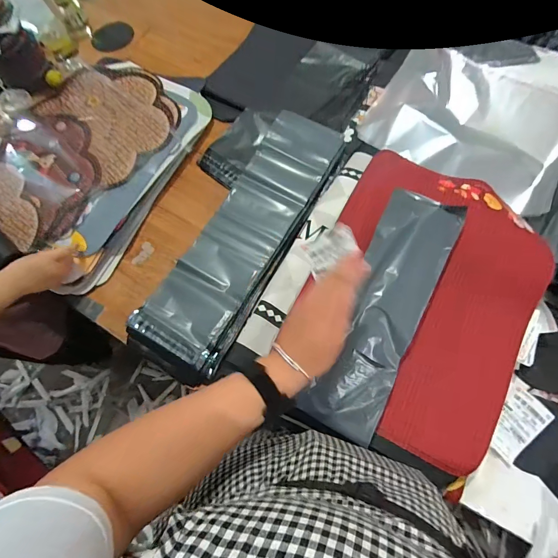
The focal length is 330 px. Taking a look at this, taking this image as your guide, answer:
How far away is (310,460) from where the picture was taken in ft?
1.286

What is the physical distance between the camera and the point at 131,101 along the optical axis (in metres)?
0.795

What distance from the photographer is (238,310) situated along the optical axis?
2.200 ft

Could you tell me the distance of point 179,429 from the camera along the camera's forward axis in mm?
357

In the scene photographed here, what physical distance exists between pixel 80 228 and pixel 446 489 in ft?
2.824

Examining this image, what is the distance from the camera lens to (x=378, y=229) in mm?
639

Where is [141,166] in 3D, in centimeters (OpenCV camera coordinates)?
(-31.2, -25.5, 74.9)

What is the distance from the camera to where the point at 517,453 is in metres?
0.606

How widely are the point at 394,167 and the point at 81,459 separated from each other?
73.9cm

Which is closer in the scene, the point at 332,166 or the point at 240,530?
the point at 240,530

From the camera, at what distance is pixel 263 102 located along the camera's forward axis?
0.864 meters

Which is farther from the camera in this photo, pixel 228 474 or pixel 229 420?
pixel 228 474

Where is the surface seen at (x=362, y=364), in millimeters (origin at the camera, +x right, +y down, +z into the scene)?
(137, 141, 545)

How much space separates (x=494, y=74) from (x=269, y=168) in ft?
2.485

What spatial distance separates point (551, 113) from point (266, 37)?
79.9 centimetres

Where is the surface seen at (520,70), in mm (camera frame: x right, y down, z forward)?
(706, -608, 964)

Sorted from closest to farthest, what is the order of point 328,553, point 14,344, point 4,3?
point 328,553 → point 4,3 → point 14,344

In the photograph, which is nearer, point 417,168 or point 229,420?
point 229,420

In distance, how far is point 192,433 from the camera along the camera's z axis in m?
0.359

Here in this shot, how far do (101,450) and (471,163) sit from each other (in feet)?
3.122

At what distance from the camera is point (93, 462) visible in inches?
12.49

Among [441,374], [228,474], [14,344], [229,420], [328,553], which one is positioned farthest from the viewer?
[14,344]

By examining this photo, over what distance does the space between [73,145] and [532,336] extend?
1.031 m
